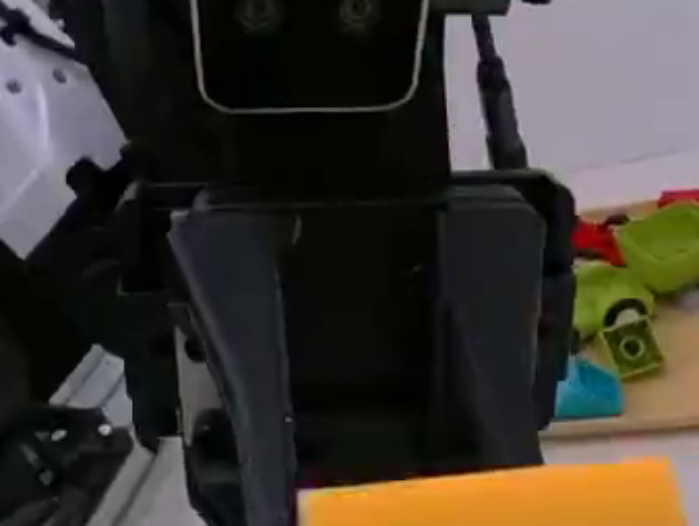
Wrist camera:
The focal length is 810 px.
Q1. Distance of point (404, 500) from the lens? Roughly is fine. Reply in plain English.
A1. Point (404, 500) lies at roughly 74 millimetres from the camera.

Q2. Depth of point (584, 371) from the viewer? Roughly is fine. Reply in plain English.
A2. Point (584, 371) lies at roughly 498 millimetres from the camera.

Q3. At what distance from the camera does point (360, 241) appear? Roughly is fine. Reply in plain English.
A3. Looking through the camera, point (360, 241) is about 172 millimetres away.

